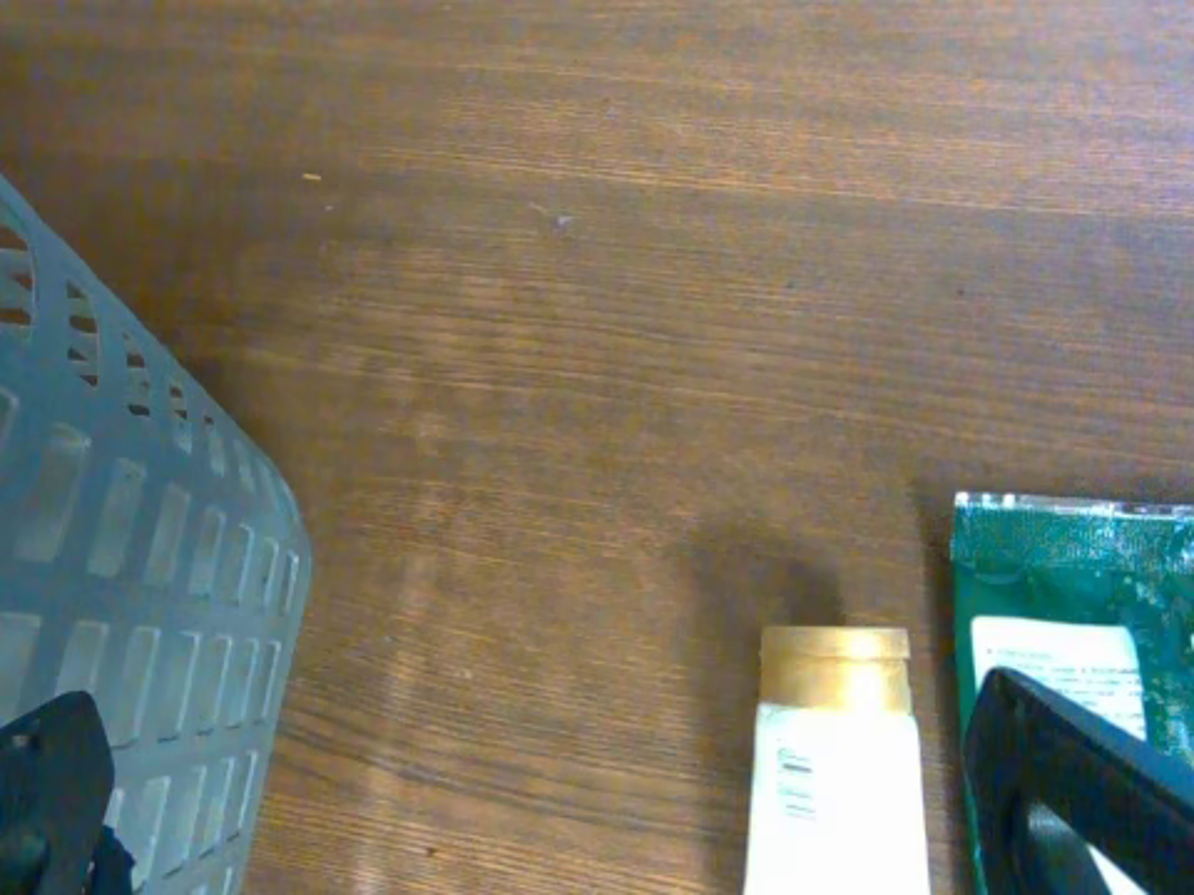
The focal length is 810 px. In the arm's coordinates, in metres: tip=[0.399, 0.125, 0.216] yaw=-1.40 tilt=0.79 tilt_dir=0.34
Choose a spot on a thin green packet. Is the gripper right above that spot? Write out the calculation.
Thin green packet: pixel (1128, 600)
Where the gripper would land: (609, 722)
Offset right in the image ≈ 0.183 m
Offset up in the image ≈ 0.043 m
Image right, in the arm's axes = (cos(yaw), sin(yaw)) = (cos(-1.40), sin(-1.40)) = (0.170, -0.985)
Image up, in the arm's axes = (-sin(yaw), cos(yaw)) = (0.985, 0.170)
Move = offset right × image right + offset up × image up = 0.183 × (0.170, -0.985) + 0.043 × (0.985, 0.170) = (0.073, -0.173) m
Goal = tip + move = (0.399, 0.125) + (0.073, -0.173) = (0.472, -0.048) m
Distance to move = √(0.073² + (-0.173)²) = 0.188 m
Lined up (within 0.02 m)? 0.188 ≥ 0.02, so no
